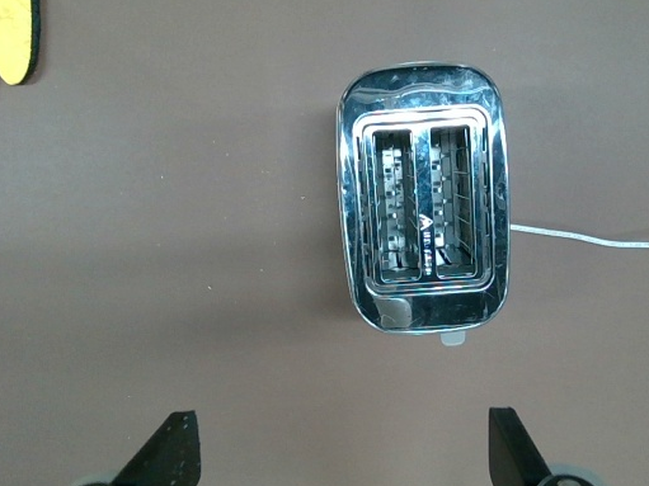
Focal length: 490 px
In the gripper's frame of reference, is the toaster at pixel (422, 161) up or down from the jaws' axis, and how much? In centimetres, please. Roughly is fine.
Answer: 10 cm up.
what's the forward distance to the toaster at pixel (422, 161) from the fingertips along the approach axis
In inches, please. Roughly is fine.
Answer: 12 in.
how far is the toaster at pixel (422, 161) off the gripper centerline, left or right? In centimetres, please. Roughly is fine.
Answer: 5 cm right.
